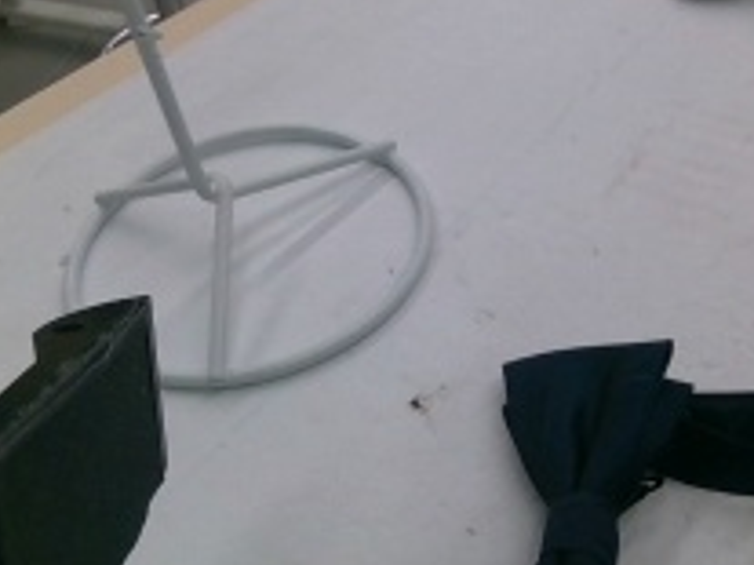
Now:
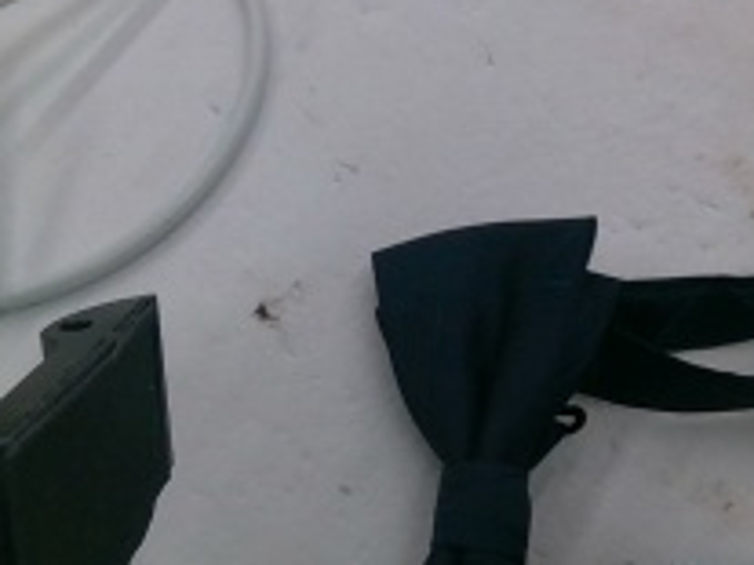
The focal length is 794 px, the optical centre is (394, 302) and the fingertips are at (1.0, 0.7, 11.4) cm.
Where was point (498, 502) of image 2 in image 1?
[594, 522]
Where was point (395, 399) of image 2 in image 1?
[515, 467]
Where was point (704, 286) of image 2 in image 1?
out of view
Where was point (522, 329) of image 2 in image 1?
[615, 411]
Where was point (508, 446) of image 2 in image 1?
[602, 485]
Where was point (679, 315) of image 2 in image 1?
[739, 420]
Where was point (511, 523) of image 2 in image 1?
[604, 539]
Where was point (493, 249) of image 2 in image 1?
[595, 360]
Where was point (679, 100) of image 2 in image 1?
[741, 285]
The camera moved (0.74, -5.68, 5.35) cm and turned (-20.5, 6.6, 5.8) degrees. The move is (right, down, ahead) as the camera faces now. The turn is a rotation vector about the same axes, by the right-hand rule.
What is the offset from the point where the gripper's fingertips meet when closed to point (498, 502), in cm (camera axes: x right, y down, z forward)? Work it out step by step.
Match in image 1: (594, 522)
Lens distortion: small
With the camera's turn undone = (594, 522) rotated by (20.5, -6.6, -5.8) degrees = (500, 215)
Parallax in y = 215 - 502 = -287 px
Pixels from centre = 215 - 302 = -87 px
Depth = (focal length · move down - pixels from centre · move ahead) / parallax = (794 · (-5.68) - (-87) · 5.35) / (-287) = (-4509.92 - (-465.45)) / (-287) = -4044.47 / (-287) = 14.1 cm
Right of the camera = (x - centre x) · depth / focal length = (498 - 394) · 14.1 / 794 = 1.8 cm
Down from the camera = (y - centre y) · depth / focal length = (502 - 302) · 14.1 / 794 = 3.6 cm
Offset = (right, down, depth) - fingertips = (1.8, 3.6, 14.1) - (1.0, 0.7, 11.4) = (0.8, 2.9, 2.7) cm
Between the fingers? no
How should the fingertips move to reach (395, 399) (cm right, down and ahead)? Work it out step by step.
Match in image 1: (515, 467)
Lens distortion: small
With the camera's turn undone = (515, 467) rotated by (20.5, -6.6, -5.8) degrees = (423, 171)
Parallax in y = 171 - 399 = -228 px
Pixels from centre = 171 - 302 = -131 px
Depth = (focal length · move down - pixels from centre · move ahead) / parallax = (794 · (-5.68) - (-131) · 5.35) / (-228) = (-4509.92 - (-700.85)) / (-228) = -3809.07 / (-228) = 16.7 cm
Right of the camera = (x - centre x) · depth / focal length = (395 - 394) · 16.7 / 794 = 0.0 cm
Down from the camera = (y - centre y) · depth / focal length = (399 - 302) · 16.7 / 794 = 2.0 cm
Offset = (right, down, depth) - fingertips = (0.0, 2.0, 16.7) - (1.0, 0.7, 11.4) = (-1.0, 1.3, 5.3) cm
Between the fingers? no
